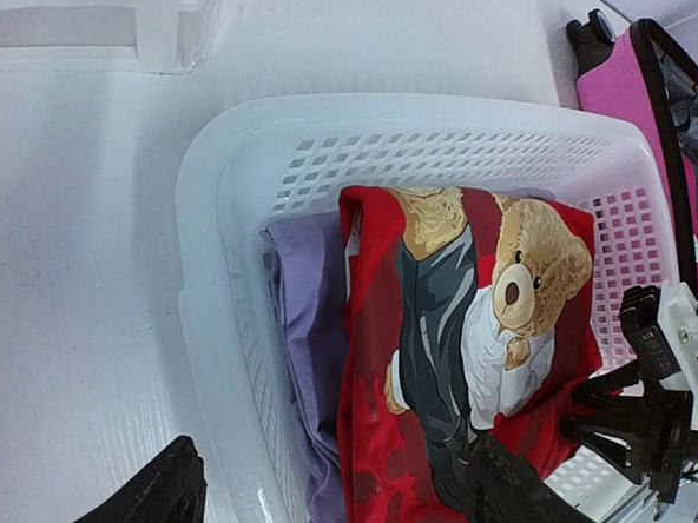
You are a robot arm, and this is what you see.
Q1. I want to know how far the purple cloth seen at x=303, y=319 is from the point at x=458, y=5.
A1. They're about 33.1 centimetres apart.

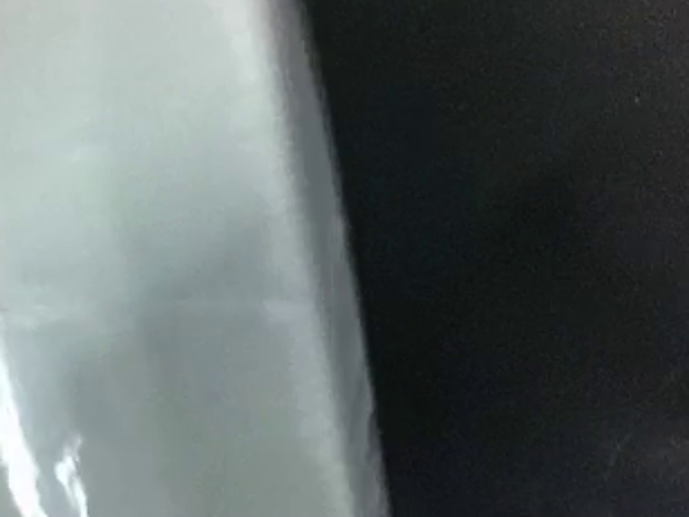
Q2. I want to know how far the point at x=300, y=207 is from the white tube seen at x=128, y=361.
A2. They're about 2.0 centimetres apart.

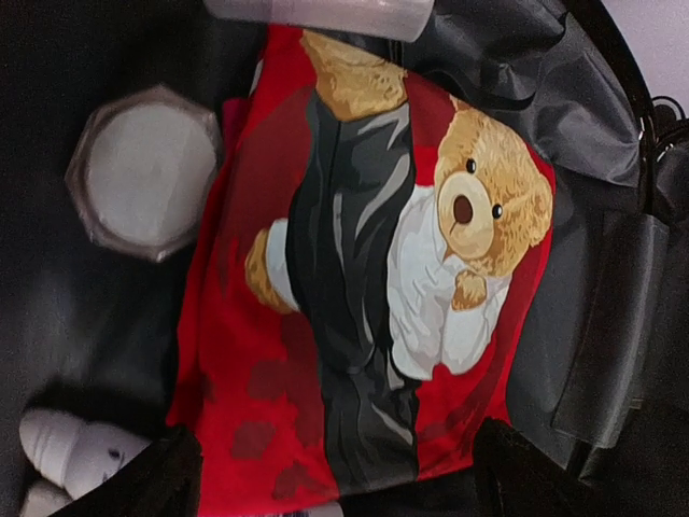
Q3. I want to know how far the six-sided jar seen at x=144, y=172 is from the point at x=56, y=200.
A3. They're about 4.5 centimetres apart.

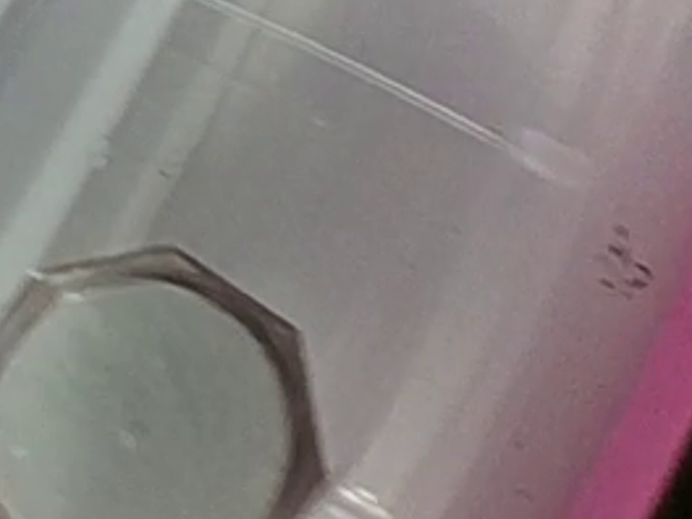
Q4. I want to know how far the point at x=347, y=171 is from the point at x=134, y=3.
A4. They're about 8.5 centimetres apart.

